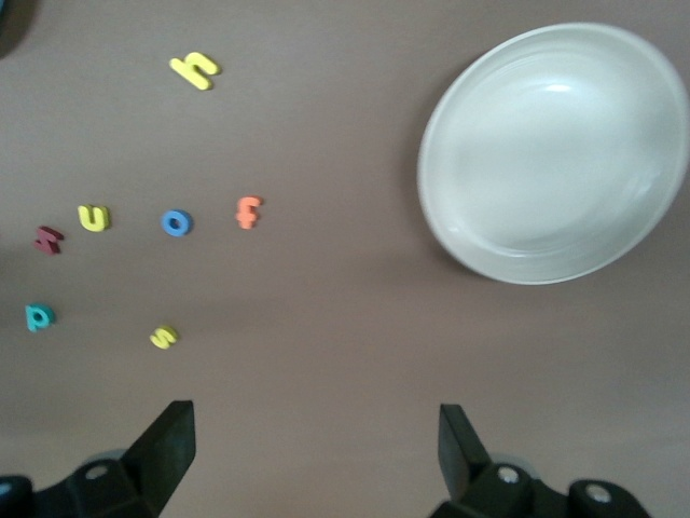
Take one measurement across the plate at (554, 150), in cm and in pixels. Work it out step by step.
True span ≈ 19.9 cm
Edge pixels: (549, 26), (557, 280)
Apparent span = √((557 − 549)² + (280 − 26)²) = 254 px
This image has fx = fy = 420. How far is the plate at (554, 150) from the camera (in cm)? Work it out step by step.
Depth = focal length × true span / apparent span = 420 × 19.9 / 254 = 32.9 cm
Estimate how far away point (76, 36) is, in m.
0.343
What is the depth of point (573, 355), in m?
0.407
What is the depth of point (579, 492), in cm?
9.6
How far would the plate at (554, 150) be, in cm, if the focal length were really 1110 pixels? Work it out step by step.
Depth = focal length × true span / apparent span = 1110 × 19.9 / 254 = 87.0 cm
